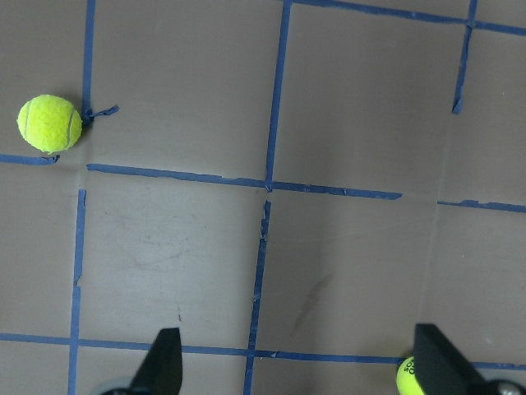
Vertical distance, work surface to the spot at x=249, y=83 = 0mm
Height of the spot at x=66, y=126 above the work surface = 49mm
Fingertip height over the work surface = 354mm
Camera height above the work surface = 505mm
